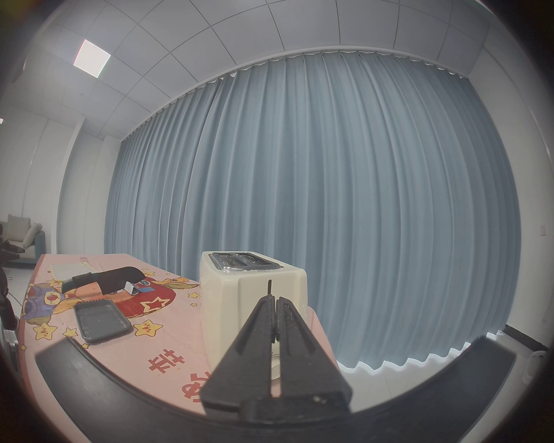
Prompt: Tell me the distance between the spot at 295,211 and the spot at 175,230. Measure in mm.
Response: around 1107 mm

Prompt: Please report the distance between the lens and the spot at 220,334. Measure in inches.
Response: around 4.9 in

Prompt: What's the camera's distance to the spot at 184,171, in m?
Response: around 1.287 m

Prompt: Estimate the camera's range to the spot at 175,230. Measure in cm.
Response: around 123.4 cm

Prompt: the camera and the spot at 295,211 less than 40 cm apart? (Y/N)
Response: N

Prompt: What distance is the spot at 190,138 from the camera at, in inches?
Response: around 52.8 in

